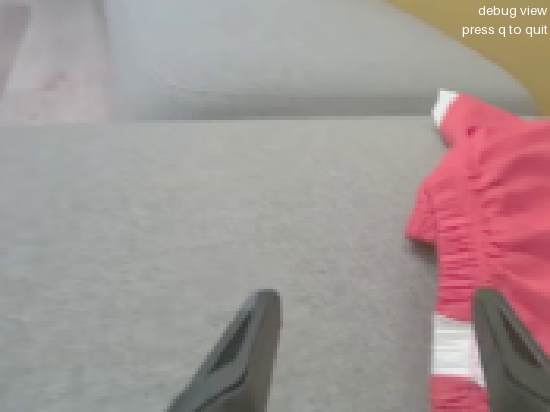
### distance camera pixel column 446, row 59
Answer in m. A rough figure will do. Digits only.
0.72

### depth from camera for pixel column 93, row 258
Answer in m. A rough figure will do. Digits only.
0.22

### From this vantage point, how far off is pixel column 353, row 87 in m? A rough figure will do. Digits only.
0.61

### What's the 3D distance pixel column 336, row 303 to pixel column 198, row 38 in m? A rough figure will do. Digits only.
0.53

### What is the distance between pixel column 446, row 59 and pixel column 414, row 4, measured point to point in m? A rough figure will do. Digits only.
0.46

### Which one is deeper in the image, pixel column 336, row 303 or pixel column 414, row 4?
pixel column 414, row 4

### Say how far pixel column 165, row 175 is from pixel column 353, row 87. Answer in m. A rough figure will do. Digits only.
0.38

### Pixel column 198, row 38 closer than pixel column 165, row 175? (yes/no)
No

